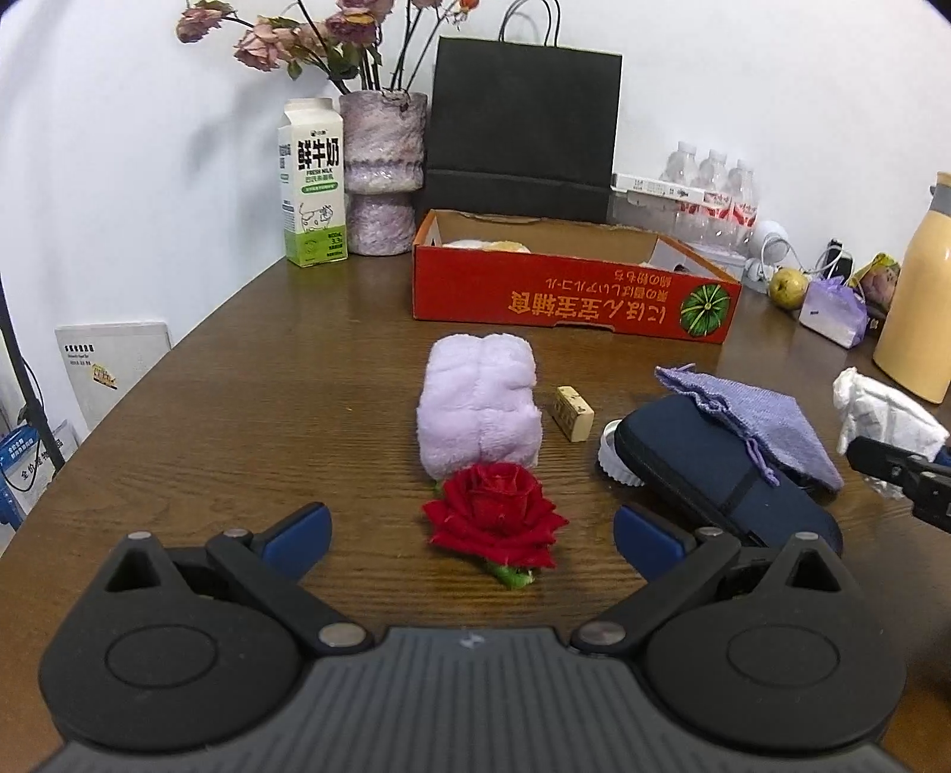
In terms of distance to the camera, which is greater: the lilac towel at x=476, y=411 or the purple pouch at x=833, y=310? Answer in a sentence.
In terms of distance to the camera, between the lilac towel at x=476, y=411 and the purple pouch at x=833, y=310 the larger belongs to the purple pouch.
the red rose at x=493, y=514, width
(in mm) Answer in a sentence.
The span of the red rose at x=493, y=514 from edge to edge is 51 millimeters.
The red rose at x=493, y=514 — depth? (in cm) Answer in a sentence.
The red rose at x=493, y=514 lies at roughly 17.0 centimeters from the camera.
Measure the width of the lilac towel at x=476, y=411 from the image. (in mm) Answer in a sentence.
The lilac towel at x=476, y=411 is roughly 51 millimeters across.
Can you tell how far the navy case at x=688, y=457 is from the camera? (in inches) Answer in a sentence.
The navy case at x=688, y=457 is at a depth of 7.5 inches.
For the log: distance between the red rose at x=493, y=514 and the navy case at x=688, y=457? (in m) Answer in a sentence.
The distance separating the red rose at x=493, y=514 and the navy case at x=688, y=457 is roughly 0.098 meters.
